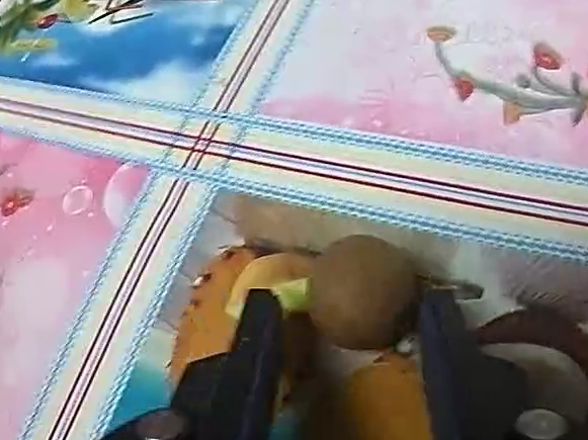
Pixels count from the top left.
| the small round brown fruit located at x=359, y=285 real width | 2.1 cm |
